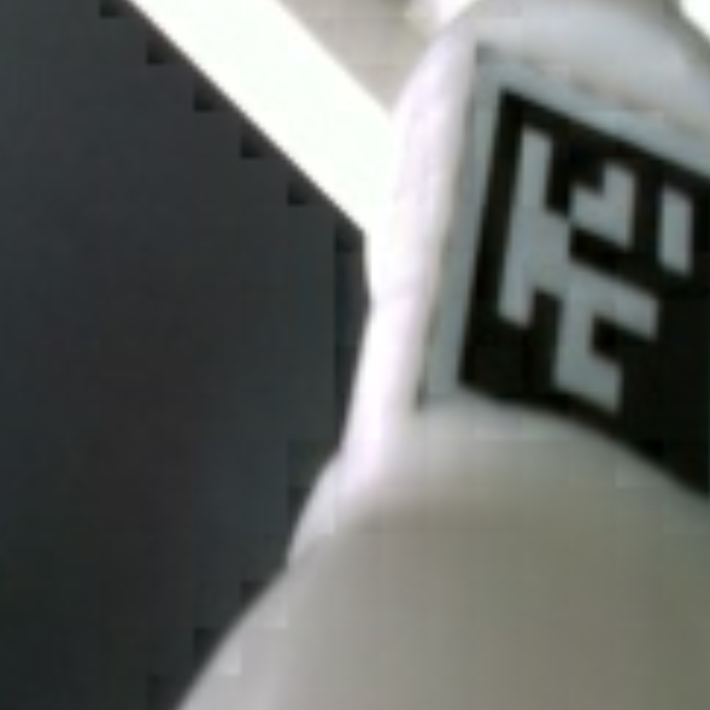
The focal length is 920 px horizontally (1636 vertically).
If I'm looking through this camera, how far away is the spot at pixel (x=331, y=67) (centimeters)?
20.5cm.

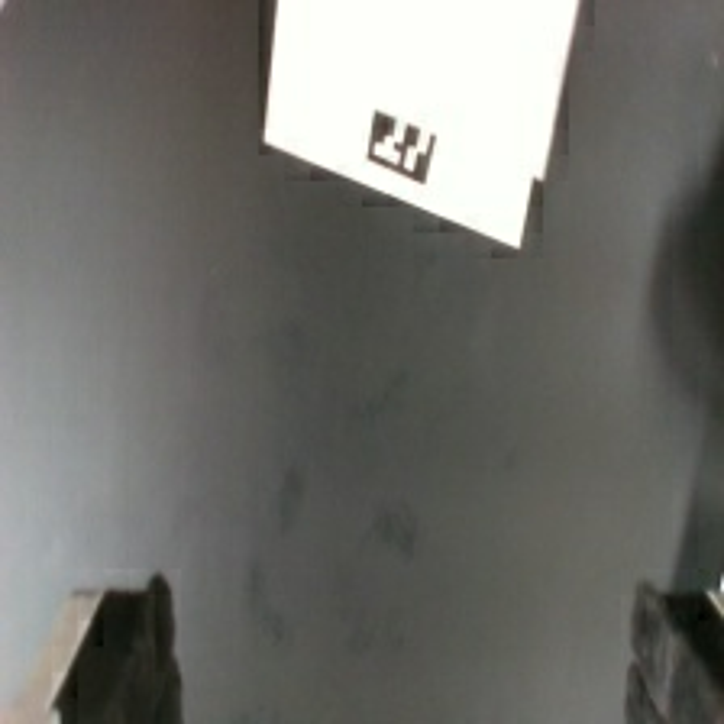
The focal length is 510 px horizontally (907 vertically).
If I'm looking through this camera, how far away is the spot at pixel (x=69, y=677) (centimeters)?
6.6cm.

